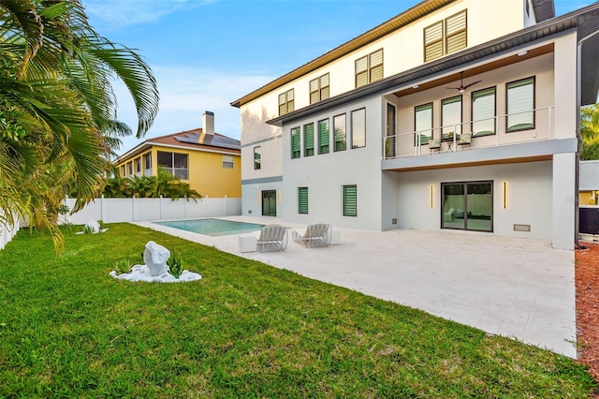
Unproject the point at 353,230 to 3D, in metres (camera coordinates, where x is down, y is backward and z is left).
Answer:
(1.48, -13.99, -2.54)

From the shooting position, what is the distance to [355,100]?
14648 millimetres

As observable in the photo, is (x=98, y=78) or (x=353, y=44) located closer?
(x=98, y=78)

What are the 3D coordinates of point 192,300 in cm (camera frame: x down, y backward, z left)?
(164, -482, 175)

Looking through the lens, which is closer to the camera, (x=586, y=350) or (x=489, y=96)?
(x=586, y=350)

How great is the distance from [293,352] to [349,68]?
16.8m

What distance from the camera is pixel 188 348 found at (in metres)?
3.30

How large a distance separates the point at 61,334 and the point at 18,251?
7445 millimetres

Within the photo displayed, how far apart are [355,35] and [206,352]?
1722cm

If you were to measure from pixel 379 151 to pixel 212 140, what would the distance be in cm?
1916

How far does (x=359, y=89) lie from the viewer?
13.8m

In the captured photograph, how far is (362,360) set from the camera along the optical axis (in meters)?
3.10

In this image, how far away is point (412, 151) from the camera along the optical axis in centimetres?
1403

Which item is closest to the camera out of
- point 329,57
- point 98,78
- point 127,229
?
point 98,78

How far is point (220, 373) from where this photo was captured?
2.88 meters

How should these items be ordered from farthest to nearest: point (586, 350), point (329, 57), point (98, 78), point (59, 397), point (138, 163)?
point (138, 163) > point (329, 57) > point (98, 78) > point (586, 350) > point (59, 397)

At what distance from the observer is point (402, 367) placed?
297cm

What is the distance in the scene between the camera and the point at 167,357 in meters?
3.14

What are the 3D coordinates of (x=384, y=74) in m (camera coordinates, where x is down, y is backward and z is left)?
(-6.50, -15.41, -4.41)

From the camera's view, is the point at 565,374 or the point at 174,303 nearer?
the point at 565,374

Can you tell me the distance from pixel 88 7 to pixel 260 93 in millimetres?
20151

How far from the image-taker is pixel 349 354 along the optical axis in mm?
3205

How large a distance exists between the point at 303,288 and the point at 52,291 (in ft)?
14.4
